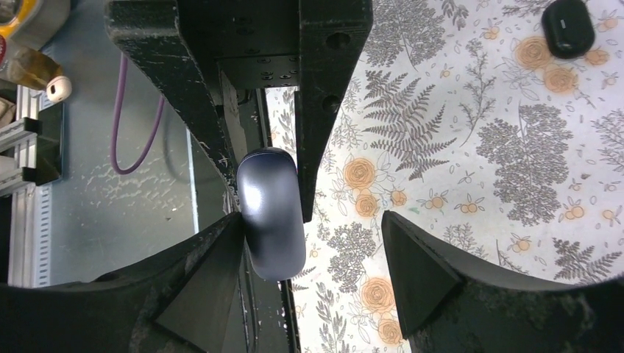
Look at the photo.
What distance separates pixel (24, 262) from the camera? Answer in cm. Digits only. 60.6
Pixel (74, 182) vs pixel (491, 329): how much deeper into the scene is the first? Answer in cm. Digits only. 53.1
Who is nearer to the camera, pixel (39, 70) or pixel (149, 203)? pixel (149, 203)
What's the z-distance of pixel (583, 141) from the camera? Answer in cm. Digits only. 32.3
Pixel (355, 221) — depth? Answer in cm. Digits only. 39.5
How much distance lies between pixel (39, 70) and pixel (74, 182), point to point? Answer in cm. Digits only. 24.0
